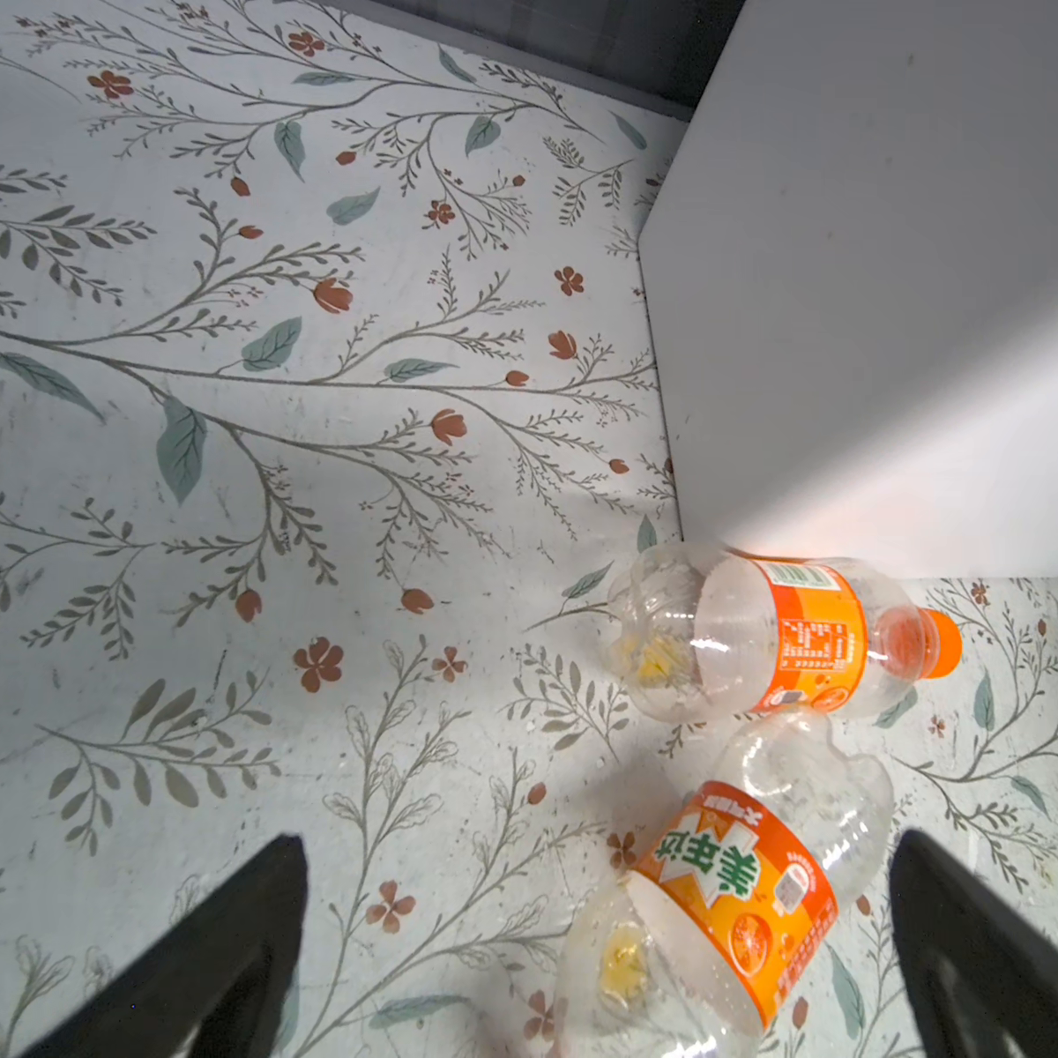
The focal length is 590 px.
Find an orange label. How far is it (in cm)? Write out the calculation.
Position in the image: (733, 868)
Edges: (703, 932), (805, 847)
Apparent size = sqrt((805 - 703)**2 + (932 - 847)**2) = 133 px
True size ~ 4.0 cm
Distance = focal length * true size / apparent size = 590 * 4.0 / 133 = 17.7 cm
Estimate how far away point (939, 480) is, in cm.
18.3
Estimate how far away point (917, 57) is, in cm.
15.8
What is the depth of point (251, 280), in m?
0.25
